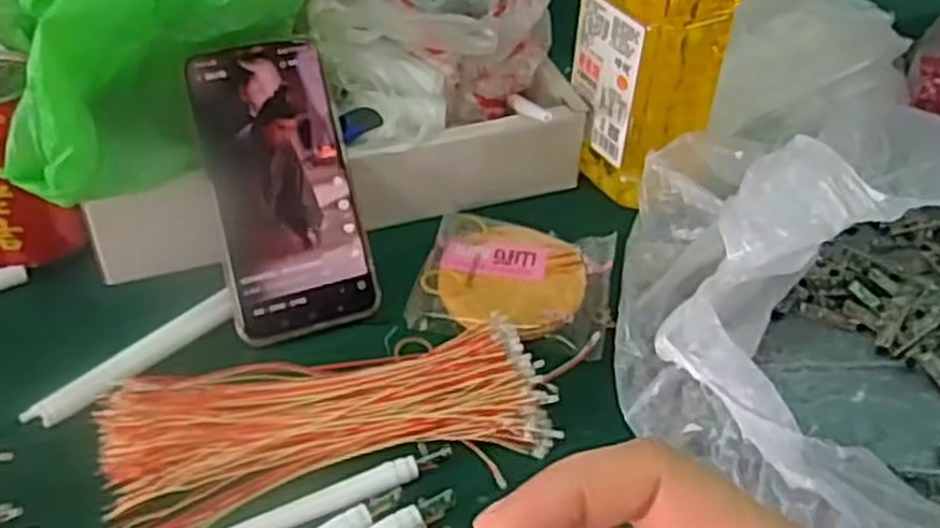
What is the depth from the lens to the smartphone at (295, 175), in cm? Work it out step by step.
Edge pixels: (254, 46), (313, 334)
Actual span parallel to the image plane: about 16.1 cm
Apparent span = sqrt((313 - 254)^2 + (334 - 46)^2) = 294 px
Focal length: about 850 px
Depth = focal length * actual span / apparent span = 850 * 16.1 / 294 = 46.5 cm
